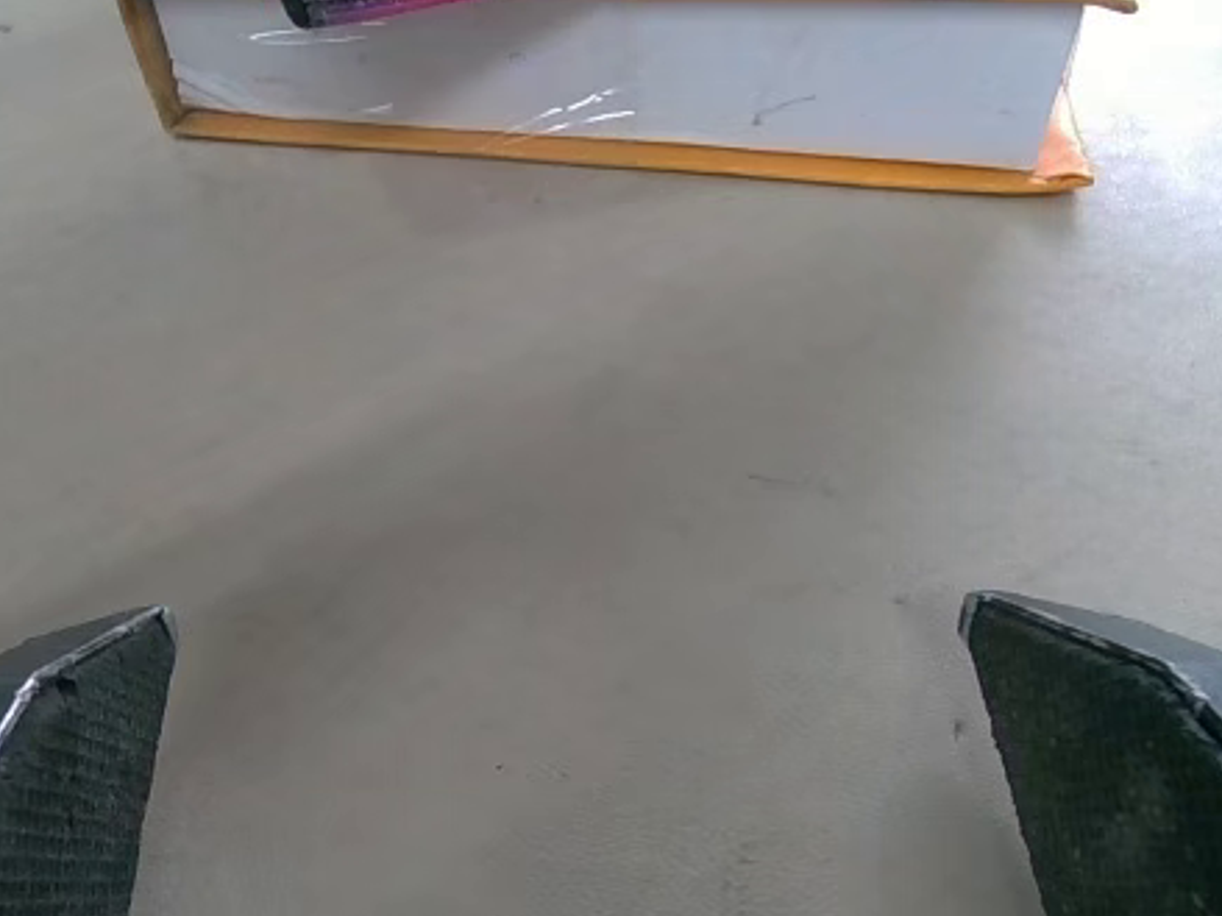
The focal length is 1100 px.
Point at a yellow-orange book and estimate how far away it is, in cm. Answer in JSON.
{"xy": [886, 43], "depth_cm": 16.5}
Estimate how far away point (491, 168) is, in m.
0.193
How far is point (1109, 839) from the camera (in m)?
0.077
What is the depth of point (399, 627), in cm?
11.8
